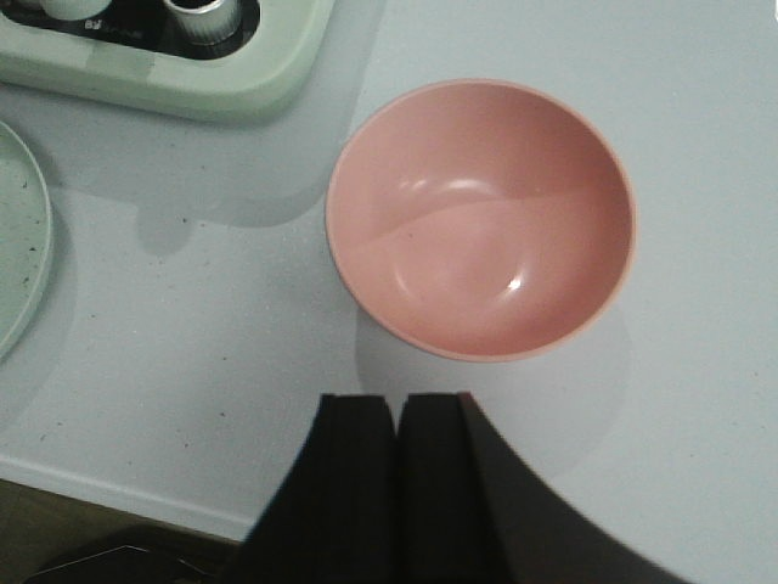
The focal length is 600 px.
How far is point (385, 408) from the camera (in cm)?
10.5
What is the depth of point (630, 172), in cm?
33.0
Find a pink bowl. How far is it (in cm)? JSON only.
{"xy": [481, 207], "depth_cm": 29.9}
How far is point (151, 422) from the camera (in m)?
0.291
